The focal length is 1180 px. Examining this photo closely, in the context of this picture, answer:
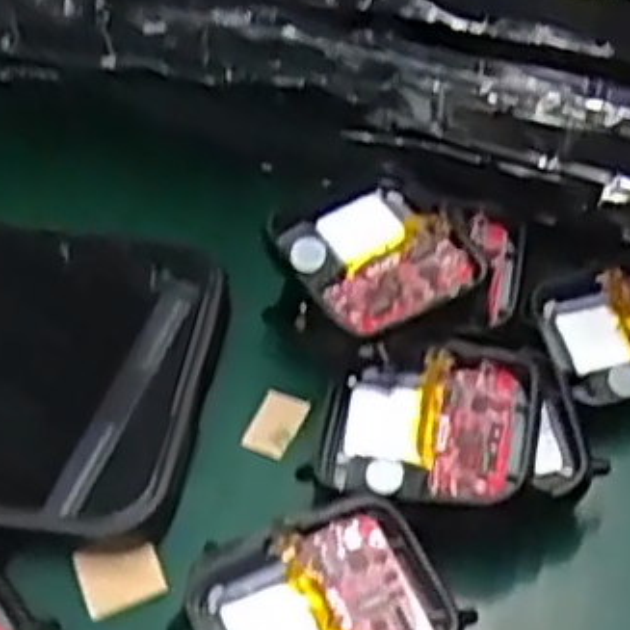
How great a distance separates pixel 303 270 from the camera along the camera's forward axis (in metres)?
0.249

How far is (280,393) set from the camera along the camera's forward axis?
0.259 m

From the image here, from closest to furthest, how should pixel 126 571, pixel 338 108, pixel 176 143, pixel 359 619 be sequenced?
pixel 359 619
pixel 126 571
pixel 338 108
pixel 176 143

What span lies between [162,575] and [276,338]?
6.0cm

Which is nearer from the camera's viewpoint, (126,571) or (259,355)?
(126,571)

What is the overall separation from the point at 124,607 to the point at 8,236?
0.096 meters

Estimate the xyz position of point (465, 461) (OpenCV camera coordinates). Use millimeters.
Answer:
(29, 28, 226)

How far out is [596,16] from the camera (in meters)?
0.242

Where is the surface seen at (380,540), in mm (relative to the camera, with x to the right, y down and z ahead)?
(12, 41, 213)

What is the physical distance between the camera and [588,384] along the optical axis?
24.8 centimetres

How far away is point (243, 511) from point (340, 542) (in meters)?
0.033

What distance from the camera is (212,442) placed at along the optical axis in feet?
0.835

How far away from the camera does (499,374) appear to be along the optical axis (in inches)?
9.31

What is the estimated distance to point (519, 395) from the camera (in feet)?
0.767

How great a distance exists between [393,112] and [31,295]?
0.090 metres

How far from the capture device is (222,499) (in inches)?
9.59

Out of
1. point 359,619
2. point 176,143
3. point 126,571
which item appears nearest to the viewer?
point 359,619

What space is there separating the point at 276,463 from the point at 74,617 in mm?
51

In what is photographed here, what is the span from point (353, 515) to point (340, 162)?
0.329 ft

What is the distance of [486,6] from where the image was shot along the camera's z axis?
0.243 meters

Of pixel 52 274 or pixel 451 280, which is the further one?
pixel 52 274

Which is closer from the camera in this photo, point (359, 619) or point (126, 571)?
point (359, 619)

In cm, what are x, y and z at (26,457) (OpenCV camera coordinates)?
(-5.8, 2.9, 24.0)
